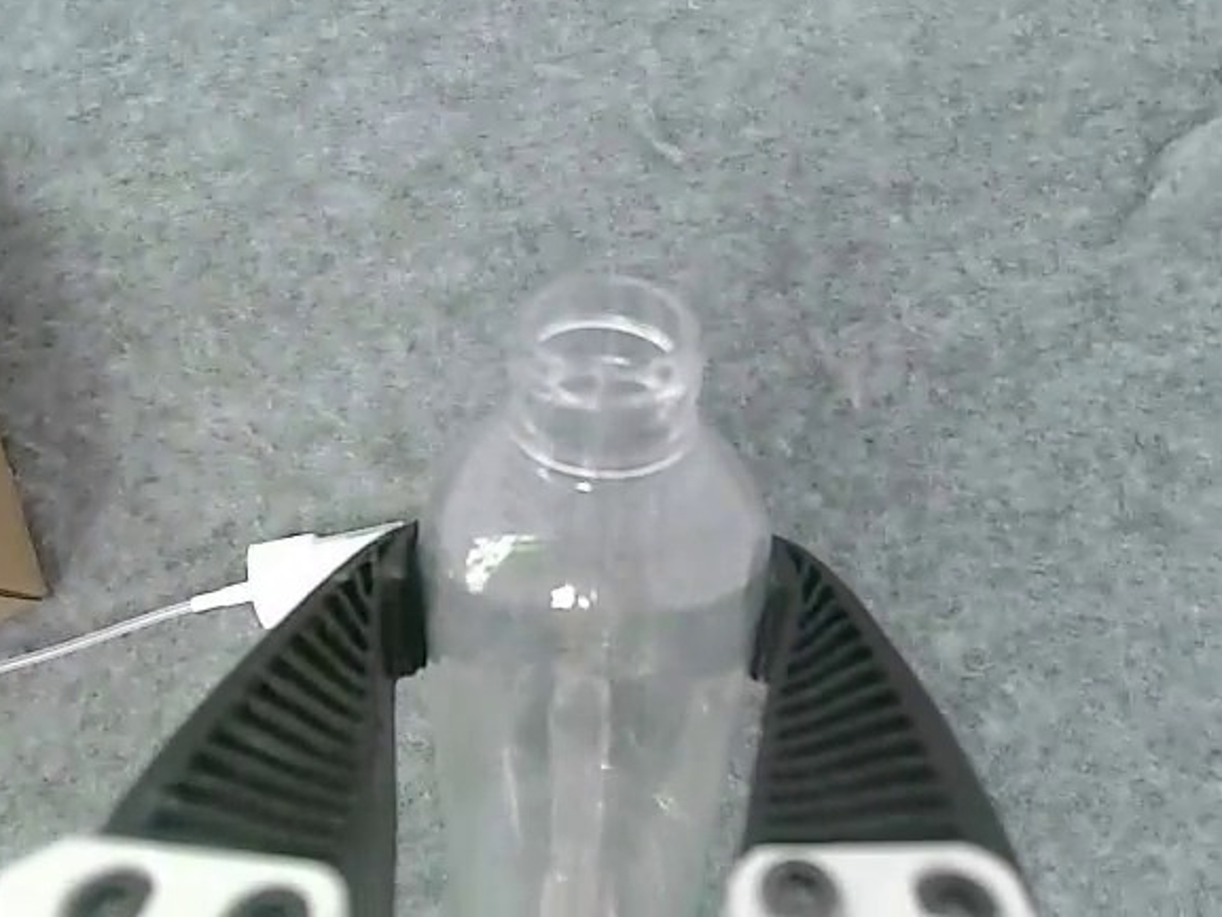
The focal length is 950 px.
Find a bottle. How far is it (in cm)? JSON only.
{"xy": [596, 526], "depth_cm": 11.9}
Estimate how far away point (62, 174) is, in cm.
30.9
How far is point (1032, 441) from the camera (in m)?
0.286
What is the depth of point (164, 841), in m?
0.079
